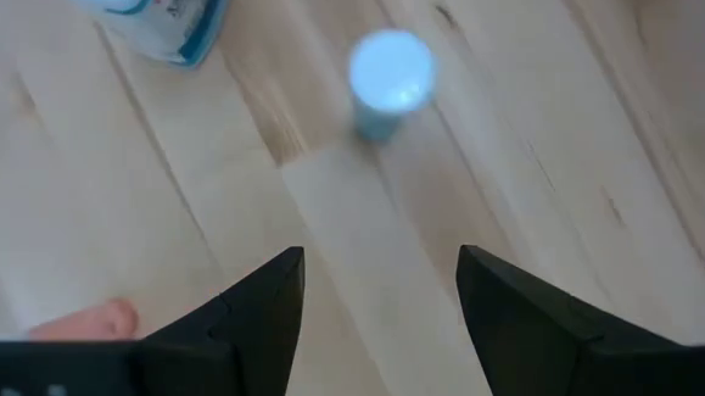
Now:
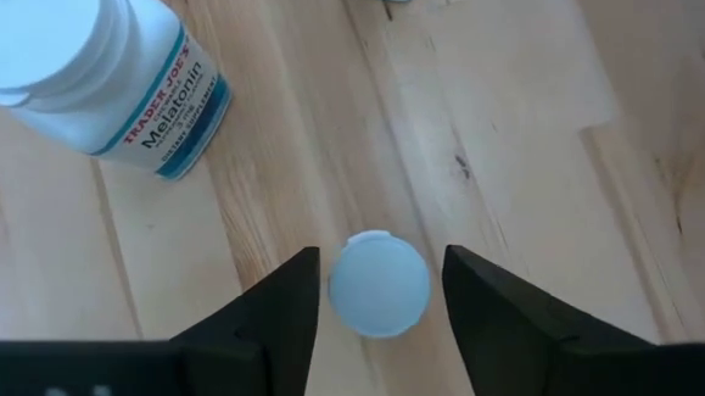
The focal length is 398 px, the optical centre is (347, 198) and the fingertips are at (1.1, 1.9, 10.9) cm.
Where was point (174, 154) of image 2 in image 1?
[192, 33]
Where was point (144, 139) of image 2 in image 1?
[168, 4]
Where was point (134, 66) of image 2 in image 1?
out of view
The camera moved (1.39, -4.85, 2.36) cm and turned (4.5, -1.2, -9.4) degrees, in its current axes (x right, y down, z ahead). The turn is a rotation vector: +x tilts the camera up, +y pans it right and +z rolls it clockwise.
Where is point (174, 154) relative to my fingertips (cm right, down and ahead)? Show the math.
Match in image 1: (192, 33)
Lens distortion: small
With the camera's turn undone = (192, 33) rotated by (-4.5, 1.2, 9.4) degrees = (231, 48)
Shift in y = 48 - 154 = -106 px
Pixels from centre = 48 - 198 = -150 px
Depth = (focal length × move down - pixels from centre × move ahead) / shift = (398 × (-4.85) - (-150) × 2.36) / (-106) = (-1930.3 - (-354)) / (-106) = -1576.3 / (-106) = 14.9 cm
Right of the camera = (x - centre x) × depth / focal length = (174 - 347) × 14.9 / 398 = -6.5 cm
Down from the camera = (y - centre y) × depth / focal length = (154 - 198) × 14.9 / 398 = -1.6 cm
Offset = (right, down, depth) - fingertips = (-6.5, -1.6, 14.9) - (1.1, 1.9, 10.9) = (-7.6, -3.5, 4.0) cm
Between the fingers? no
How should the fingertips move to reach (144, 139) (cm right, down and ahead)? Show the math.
Match in image 1: (168, 4)
Lens distortion: small
With the camera's turn undone = (168, 4) rotated by (-4.5, 1.2, 9.4) degrees = (214, 18)
Shift in y = 18 - 139 = -121 px
Pixels from centre = 18 - 198 = -180 px
Depth = (focal length × move down - pixels from centre × move ahead) / shift = (398 × (-4.85) - (-180) × 2.36) / (-121) = (-1930.3 - (-424.8)) / (-121) = -1505.5 / (-121) = 12.4 cm
Right of the camera = (x - centre x) × depth / focal length = (144 - 347) × 12.4 / 398 = -6.3 cm
Down from the camera = (y - centre y) × depth / focal length = (139 - 198) × 12.4 / 398 = -1.8 cm
Offset = (right, down, depth) - fingertips = (-6.3, -1.8, 12.4) - (1.1, 1.9, 10.9) = (-7.4, -3.7, 1.5) cm
Between the fingers? no
